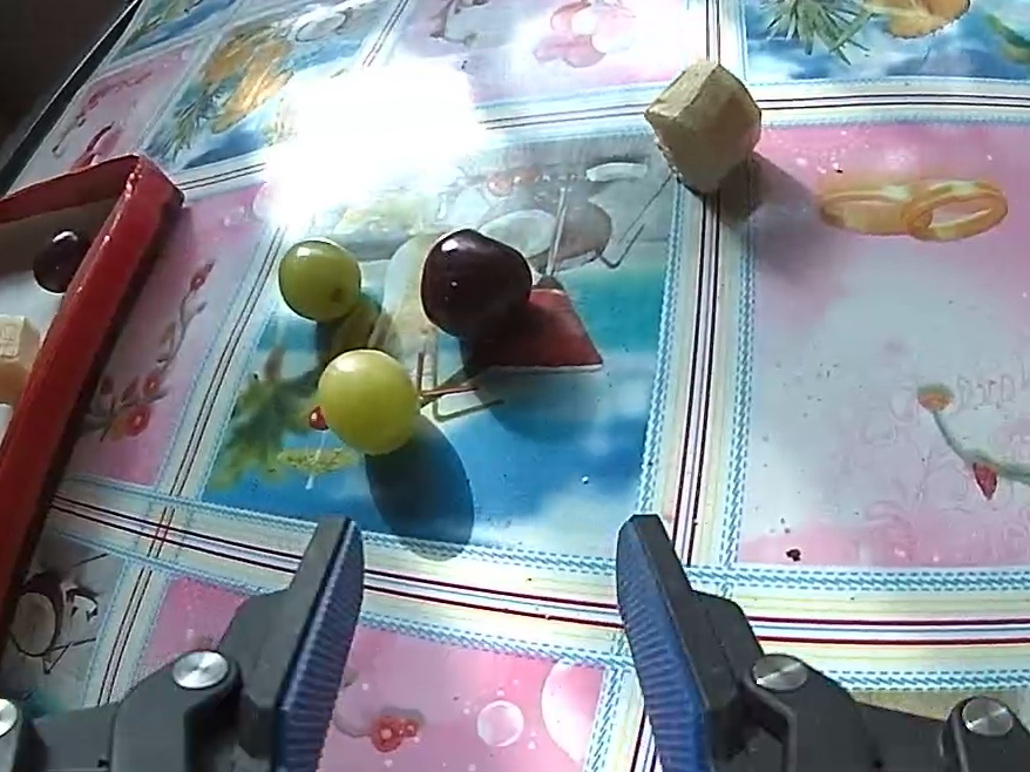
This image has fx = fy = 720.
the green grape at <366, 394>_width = 2 centimeters
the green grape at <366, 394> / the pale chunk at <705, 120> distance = 11 centimeters
